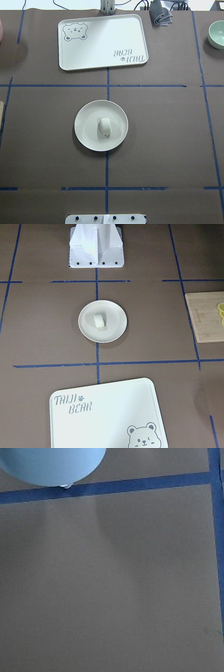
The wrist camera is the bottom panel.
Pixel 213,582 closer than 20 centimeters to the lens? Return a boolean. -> false
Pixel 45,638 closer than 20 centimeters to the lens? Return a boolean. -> false
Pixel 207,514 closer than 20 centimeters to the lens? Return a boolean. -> false
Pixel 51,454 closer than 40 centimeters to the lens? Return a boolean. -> true
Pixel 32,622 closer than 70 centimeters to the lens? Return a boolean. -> true
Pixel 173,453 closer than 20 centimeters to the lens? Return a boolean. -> false
